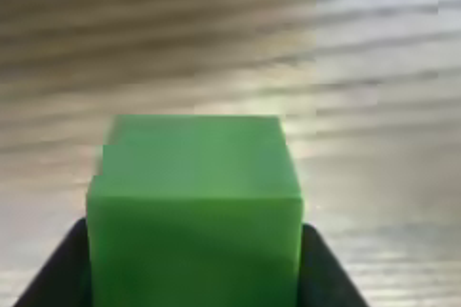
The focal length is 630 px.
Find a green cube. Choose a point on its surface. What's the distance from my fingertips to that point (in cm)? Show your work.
Where the fingertips would meet: pixel (193, 259), depth ≈ 9.9 cm
Green cube: pixel (197, 204), depth ≈ 7.6 cm
Ahead = object depth - fingertip depth = 7.6 - 9.9 = -2.3 cm
Right of the fingertips ≈ 0.0 cm
Down from the fingertips ≈ -1.4 cm
Straight-line distance = √(ahead² + right² + down²) = √((-2.3)² + 0.0² + (-1.4)²) = 2.7 cm
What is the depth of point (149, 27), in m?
0.17
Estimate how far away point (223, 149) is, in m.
0.09
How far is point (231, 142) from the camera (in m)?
0.09
